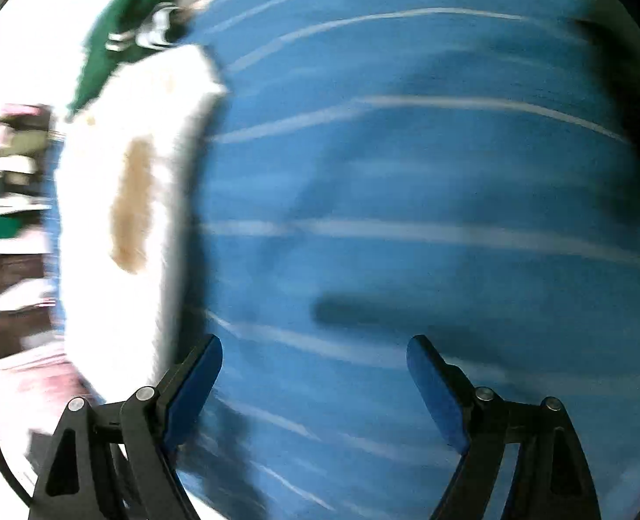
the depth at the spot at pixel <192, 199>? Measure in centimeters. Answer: Roughly 17.3 cm from the viewpoint.
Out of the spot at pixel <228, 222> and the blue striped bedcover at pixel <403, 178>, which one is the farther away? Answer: The spot at pixel <228, 222>, it's more distant.
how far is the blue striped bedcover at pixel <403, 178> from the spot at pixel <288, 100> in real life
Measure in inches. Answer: Best guess: 3.1 in.
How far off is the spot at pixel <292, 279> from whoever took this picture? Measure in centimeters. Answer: I'd estimate 13.8 cm.
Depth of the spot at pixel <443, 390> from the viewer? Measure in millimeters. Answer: Looks like 72 mm.
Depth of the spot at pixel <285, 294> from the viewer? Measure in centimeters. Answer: Its depth is about 14.1 cm.
